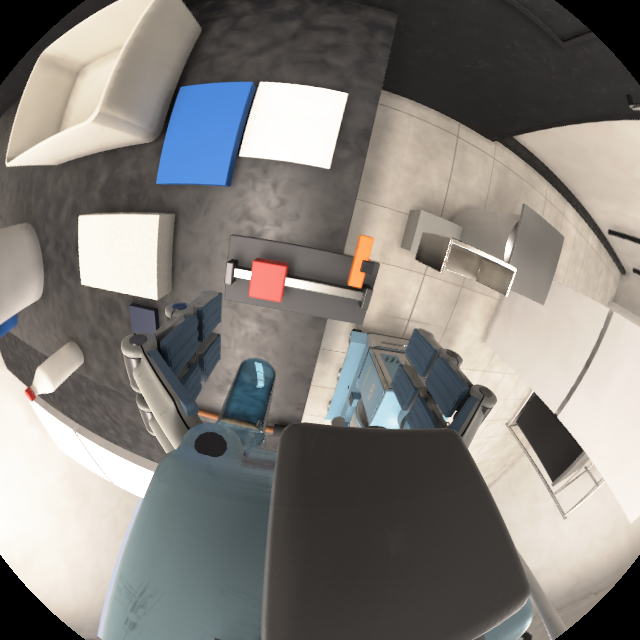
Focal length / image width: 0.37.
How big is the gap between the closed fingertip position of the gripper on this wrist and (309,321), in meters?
0.26

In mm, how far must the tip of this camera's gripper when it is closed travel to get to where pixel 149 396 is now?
103

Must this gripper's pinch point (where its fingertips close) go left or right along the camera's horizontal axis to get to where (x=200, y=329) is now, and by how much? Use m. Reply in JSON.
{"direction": "left", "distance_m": 0.058}

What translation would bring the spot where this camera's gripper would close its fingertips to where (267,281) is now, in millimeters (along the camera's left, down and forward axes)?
(72, -70, 184)

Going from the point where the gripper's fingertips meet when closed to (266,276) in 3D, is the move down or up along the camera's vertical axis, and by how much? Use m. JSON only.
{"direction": "up", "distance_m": 0.077}

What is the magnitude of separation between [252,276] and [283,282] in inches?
1.80

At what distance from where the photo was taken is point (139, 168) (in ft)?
0.91

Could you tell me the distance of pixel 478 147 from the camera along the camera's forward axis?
95.4cm

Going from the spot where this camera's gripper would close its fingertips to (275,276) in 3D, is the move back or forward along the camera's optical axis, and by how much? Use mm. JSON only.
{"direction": "forward", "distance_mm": 181}

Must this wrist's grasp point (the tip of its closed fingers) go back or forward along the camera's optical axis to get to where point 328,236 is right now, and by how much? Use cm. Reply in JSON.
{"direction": "forward", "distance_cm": 20.4}

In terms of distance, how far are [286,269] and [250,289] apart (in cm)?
6.1

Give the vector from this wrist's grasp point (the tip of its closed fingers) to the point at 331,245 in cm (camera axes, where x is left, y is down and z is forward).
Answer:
(-2.1, -13.1, 21.0)

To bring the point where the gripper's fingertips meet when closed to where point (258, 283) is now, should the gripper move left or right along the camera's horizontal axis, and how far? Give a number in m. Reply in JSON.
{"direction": "left", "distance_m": 0.085}

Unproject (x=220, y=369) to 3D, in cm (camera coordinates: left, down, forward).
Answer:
(20.2, 10.0, 45.0)

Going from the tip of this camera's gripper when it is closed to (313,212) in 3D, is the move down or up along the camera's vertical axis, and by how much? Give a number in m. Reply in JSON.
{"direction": "up", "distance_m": 0.178}

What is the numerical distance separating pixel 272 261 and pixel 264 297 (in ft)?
0.18

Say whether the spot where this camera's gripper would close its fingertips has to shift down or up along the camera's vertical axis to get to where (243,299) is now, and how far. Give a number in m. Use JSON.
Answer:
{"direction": "up", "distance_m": 0.049}

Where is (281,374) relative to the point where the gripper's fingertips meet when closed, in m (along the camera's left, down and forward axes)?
(0.072, 0.091, 0.308)

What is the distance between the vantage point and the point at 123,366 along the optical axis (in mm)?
448

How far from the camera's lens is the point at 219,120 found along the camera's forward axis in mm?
245
